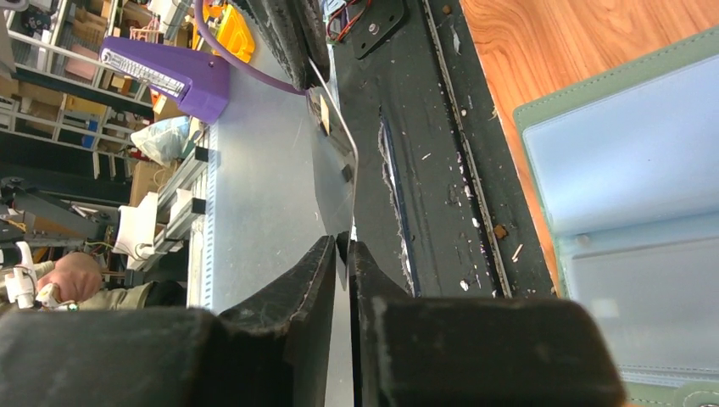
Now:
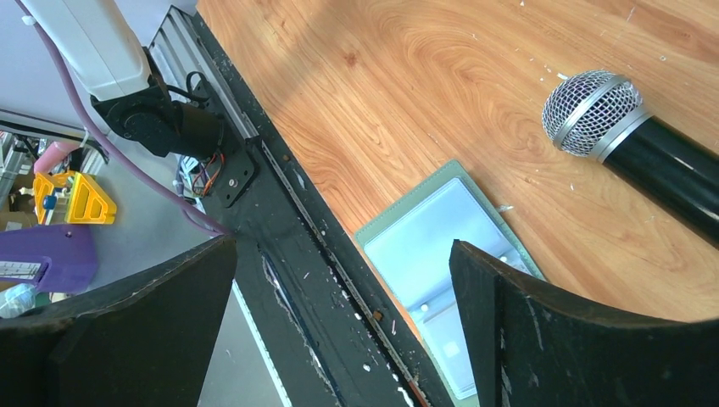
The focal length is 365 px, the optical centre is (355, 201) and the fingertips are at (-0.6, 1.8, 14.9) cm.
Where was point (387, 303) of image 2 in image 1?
[521, 221]
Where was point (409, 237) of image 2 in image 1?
[595, 132]
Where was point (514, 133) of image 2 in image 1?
out of view
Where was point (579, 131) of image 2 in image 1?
out of view
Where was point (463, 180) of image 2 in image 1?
out of view
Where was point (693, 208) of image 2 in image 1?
out of view
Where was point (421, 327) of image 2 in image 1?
[566, 263]
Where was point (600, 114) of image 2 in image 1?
out of view
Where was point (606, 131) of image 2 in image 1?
out of view
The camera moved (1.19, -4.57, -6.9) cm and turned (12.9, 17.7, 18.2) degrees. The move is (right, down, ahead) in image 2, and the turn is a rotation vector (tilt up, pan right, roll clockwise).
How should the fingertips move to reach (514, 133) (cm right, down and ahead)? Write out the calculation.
In image 1: out of view, so can't triangulate
Depth ≈ 26.8 cm
Right of the camera = (x − centre x) × depth / focal length = (514 − 355) × 26.8 / 365 = 11.7 cm
Down from the camera = (y − centre y) × depth / focal length = (133 − 201) × 26.8 / 365 = -5.0 cm
From the fingertips = (right, down, depth) − fingertips = (11.7, -5.0, 26.8) − (-0.6, 1.8, 14.9) = (12.3, -6.8, 11.9) cm
Is that point where the fingertips would close? no
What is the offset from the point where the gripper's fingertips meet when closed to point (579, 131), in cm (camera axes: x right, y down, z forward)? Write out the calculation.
In image 1: out of view, so can't triangulate
Depth ≈ 20.3 cm
Right of the camera ≈ 12.6 cm
Down from the camera ≈ -4.0 cm
From the fingertips = (right, down, depth) − fingertips = (12.6, -4.0, 20.3) − (-0.6, 1.8, 14.9) = (13.2, -5.8, 5.4) cm
Is that point where the fingertips would close? no
